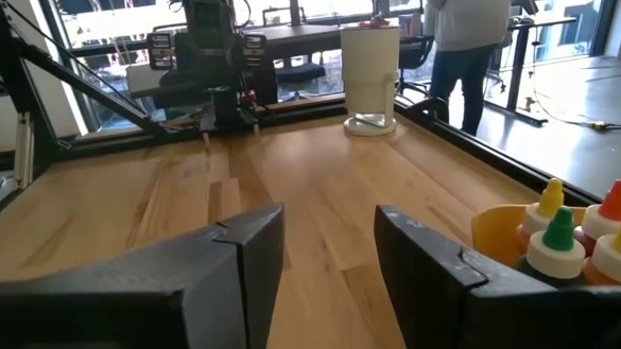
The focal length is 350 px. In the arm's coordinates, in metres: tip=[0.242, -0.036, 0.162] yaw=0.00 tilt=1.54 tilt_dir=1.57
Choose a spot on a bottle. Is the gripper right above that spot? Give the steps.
Bottle: at (551, 263)
Where the gripper would land: below the image
Error right in the image ≈ 0.119 m
Error up in the image ≈ 0.059 m
Image right, in the arm's axes = (cos(yaw), sin(yaw)) = (cos(0.00), sin(0.00)) = (1.000, 0.000)
Image up, in the arm's axes = (-sin(yaw), cos(yaw)) = (0.000, 1.000)
Move = error right × image right + error up × image up = 0.119 × (1.000, 0.000) + 0.059 × (0.000, 1.000) = (0.119, 0.059) m
Target = tip + move = (0.242, -0.036) + (0.119, 0.059) = (0.361, 0.023) m
Length of the move = √(0.119² + 0.059²) = 0.133 m
Lined up (within 0.02 m)? 0.133 ≥ 0.02, so no
